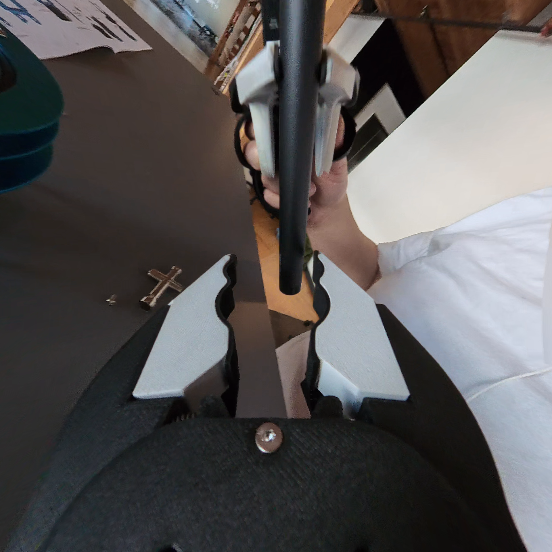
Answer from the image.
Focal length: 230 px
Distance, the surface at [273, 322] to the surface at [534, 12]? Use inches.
Best guess: 143.1 in.

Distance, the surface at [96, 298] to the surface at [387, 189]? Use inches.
Best guess: 118.1 in.

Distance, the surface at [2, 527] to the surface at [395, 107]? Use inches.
Best guess: 251.6 in.

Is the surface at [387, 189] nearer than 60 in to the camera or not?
No

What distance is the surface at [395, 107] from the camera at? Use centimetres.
Depth: 474.7 cm.

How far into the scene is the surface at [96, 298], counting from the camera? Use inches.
Maybe 5.6 in.

